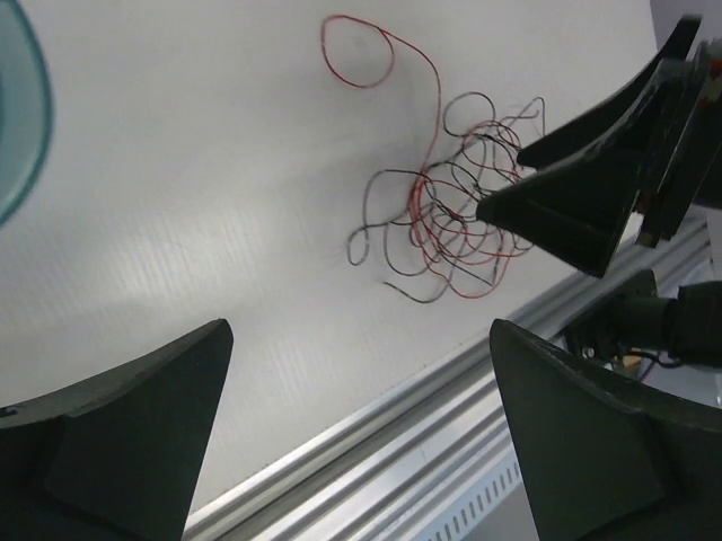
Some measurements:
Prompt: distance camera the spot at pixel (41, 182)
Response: 0.236 metres

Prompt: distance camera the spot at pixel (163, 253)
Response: 0.269 metres

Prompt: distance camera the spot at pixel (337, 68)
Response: 0.334 metres

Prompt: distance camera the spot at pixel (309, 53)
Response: 0.321 metres

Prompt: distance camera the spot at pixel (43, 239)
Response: 0.237 metres

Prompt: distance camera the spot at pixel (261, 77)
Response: 0.302 metres

